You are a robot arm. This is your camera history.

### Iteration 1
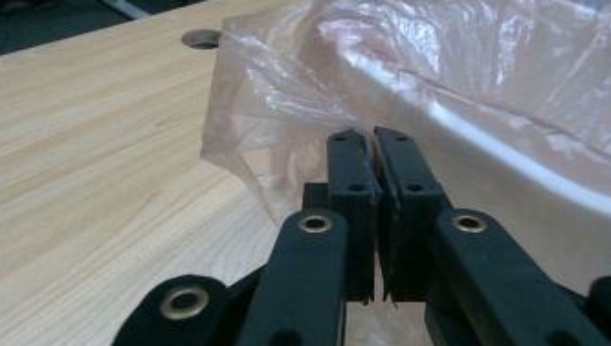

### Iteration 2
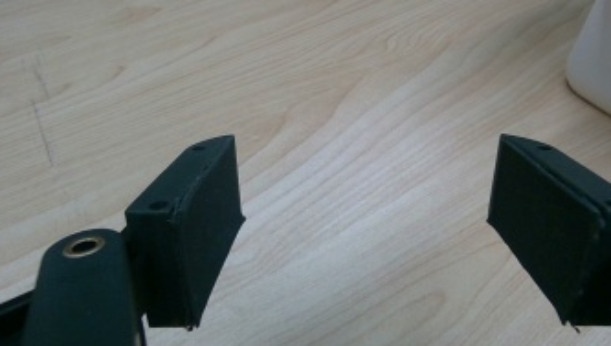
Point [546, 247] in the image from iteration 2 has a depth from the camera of 8.1 cm.
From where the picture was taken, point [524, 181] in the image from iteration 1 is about 10.1 cm away.
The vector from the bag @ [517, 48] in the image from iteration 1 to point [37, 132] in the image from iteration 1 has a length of 33.0 cm.
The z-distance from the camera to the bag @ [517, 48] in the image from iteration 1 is 15.9 cm.
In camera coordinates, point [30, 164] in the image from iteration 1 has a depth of 29.0 cm.
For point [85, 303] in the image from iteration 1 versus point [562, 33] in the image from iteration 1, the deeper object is point [85, 303] in the image from iteration 1.
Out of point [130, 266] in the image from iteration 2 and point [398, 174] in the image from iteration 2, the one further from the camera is point [398, 174] in the image from iteration 2.
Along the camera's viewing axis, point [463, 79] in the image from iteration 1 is 15.6 cm out.
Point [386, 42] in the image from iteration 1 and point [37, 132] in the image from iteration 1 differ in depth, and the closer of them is point [386, 42] in the image from iteration 1.
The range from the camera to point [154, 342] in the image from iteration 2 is 15.7 cm.
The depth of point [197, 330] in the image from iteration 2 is 15.9 cm.
